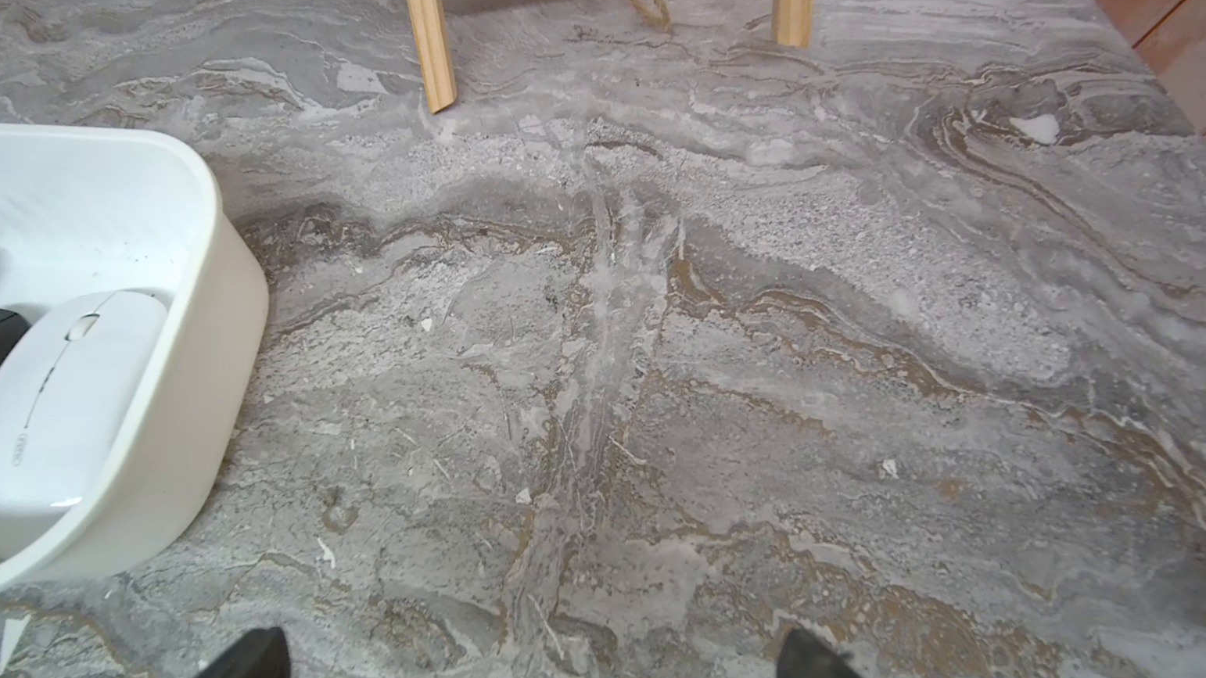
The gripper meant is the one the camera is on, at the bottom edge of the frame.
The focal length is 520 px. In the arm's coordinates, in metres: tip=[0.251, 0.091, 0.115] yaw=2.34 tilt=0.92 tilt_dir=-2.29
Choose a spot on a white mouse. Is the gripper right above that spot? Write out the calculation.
White mouse: at (48, 420)
Going straight down, the gripper lands at: (564, 642)
Error right in the picture ≈ -0.196 m
Error up in the picture ≈ 0.069 m
Picture right, in the arm's axes = (cos(yaw), sin(yaw)) = (cos(2.34), sin(2.34)) = (-0.696, 0.718)
Picture up, in the arm's axes = (-sin(yaw), cos(yaw)) = (-0.718, -0.696)
Move = error right · picture right + error up · picture up = -0.196 · (-0.696, 0.718) + 0.069 · (-0.718, -0.696) = (0.087, -0.189) m
New position = tip + move = (0.251, 0.091) + (0.087, -0.189) = (0.338, -0.098) m
Distance to move = √(0.087² + (-0.189)²) = 0.208 m
Lined up (within 0.02 m)? 0.208 ≥ 0.02, so no
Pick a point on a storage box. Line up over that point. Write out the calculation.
Storage box: at (84, 212)
Going straight down, the gripper lands at: (564, 642)
Error right in the picture ≈ -0.226 m
Error up in the picture ≈ 0.170 m
Picture right, in the arm's axes = (cos(yaw), sin(yaw)) = (cos(2.34), sin(2.34)) = (-0.696, 0.718)
Picture up, in the arm's axes = (-sin(yaw), cos(yaw)) = (-0.718, -0.696)
Move = error right · picture right + error up · picture up = -0.226 · (-0.696, 0.718) + 0.170 · (-0.718, -0.696) = (0.035, -0.281) m
New position = tip + move = (0.251, 0.091) + (0.035, -0.281) = (0.286, -0.190) m
Distance to move = √(0.035² + (-0.281)²) = 0.283 m
Lined up already (within 0.02 m)? 0.283 ≥ 0.02, so no
